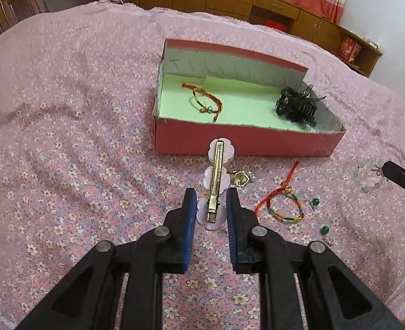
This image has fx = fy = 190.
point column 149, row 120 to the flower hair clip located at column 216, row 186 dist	15.7 centimetres
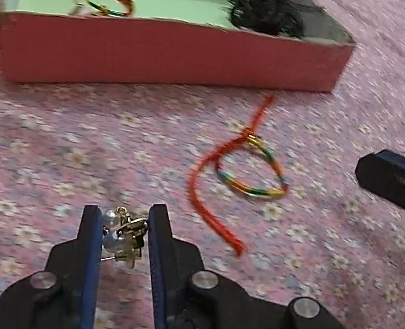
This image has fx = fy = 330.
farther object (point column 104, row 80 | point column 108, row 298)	point column 104, row 80
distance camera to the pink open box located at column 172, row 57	19.1 centimetres
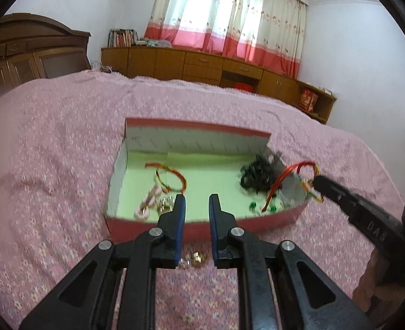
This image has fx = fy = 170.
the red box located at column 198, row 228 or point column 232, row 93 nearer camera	the red box located at column 198, row 228
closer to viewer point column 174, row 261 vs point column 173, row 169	point column 174, row 261
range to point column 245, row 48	205.6 centimetres
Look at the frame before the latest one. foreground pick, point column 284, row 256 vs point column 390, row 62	point column 284, row 256
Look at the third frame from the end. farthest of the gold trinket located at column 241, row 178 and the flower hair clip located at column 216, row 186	the gold trinket
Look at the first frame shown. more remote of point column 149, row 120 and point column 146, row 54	point column 146, row 54
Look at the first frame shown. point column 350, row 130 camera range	30.9 centimetres
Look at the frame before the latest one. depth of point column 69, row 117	17.4 centimetres
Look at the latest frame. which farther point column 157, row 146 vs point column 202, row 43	point column 202, row 43
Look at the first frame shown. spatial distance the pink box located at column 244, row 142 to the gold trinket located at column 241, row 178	4.1 centimetres
